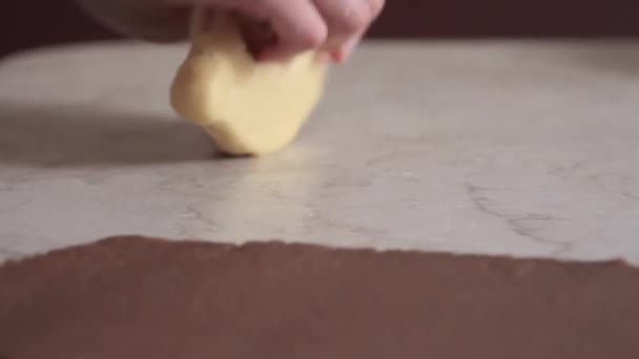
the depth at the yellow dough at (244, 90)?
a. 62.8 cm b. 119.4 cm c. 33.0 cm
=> a.
